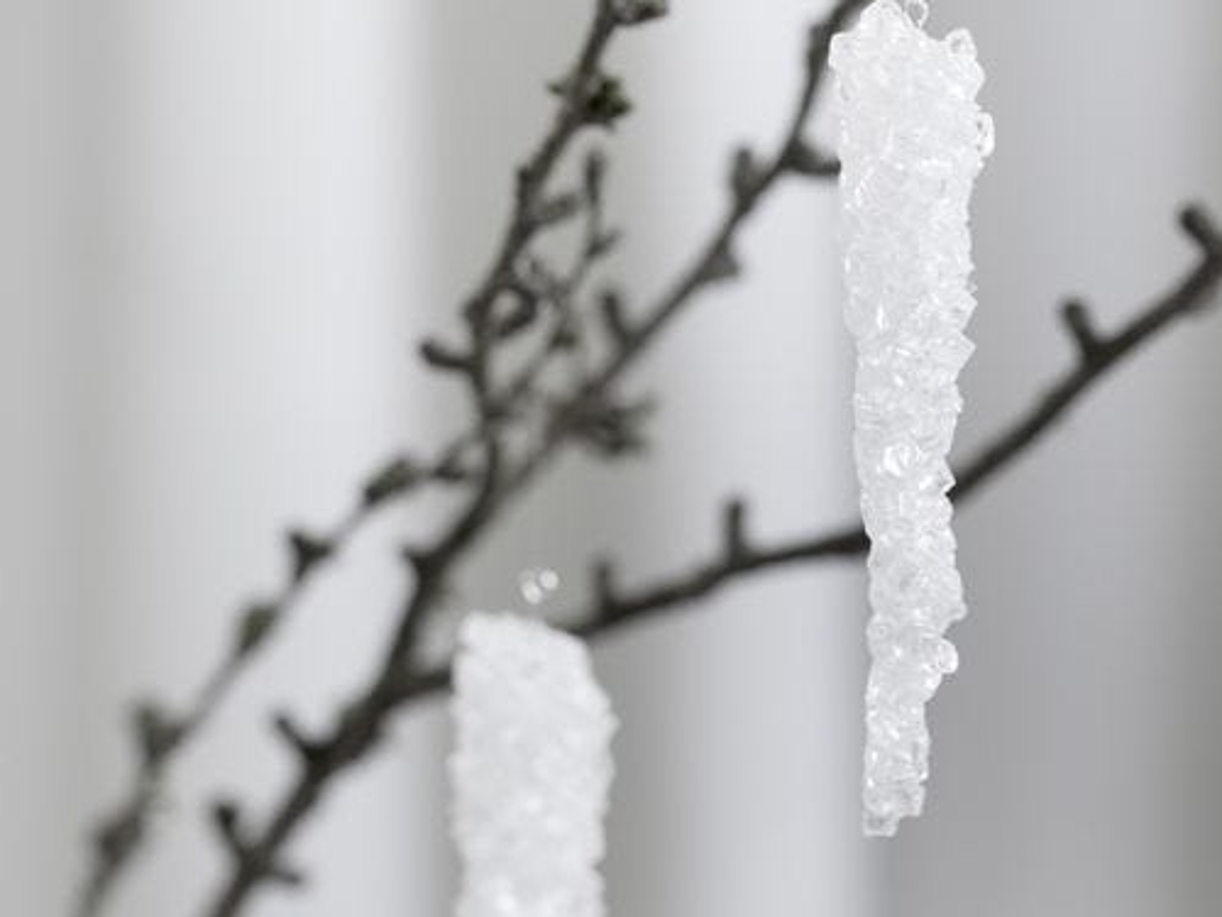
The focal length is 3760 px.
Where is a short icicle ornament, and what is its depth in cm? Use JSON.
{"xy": [905, 355], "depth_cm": 53.8}
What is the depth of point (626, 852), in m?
0.795
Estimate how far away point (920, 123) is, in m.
0.534
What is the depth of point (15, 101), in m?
0.736
